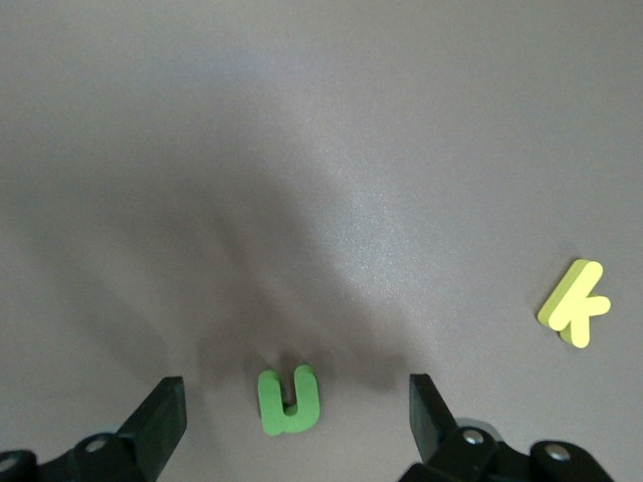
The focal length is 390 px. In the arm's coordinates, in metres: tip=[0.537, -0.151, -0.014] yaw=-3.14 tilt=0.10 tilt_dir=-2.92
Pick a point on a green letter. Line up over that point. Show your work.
Green letter: pixel (306, 403)
Spot straight below the gripper: (297, 384)
Offset right in the picture ≈ 0.003 m
Offset up in the picture ≈ -0.002 m
Picture right, in the arm's axes = (cos(yaw), sin(yaw)) = (cos(-3.14), sin(-3.14)) = (-1.000, -0.002)
Picture up, in the arm's axes = (-sin(yaw), cos(yaw)) = (0.002, -1.000)
Move = offset right × picture right + offset up × picture up = 0.003 × (-1.000, -0.002) + (-0.002) × (0.002, -1.000) = (-0.003, 0.002) m
Goal = tip + move = (0.537, -0.151) + (-0.003, 0.002) = (0.534, -0.149) m
Length of the move = √((-0.003)² + 0.002²) = 0.004 m
Lined up before the move (within 0.02 m)? 0.004 < 0.02, so yes
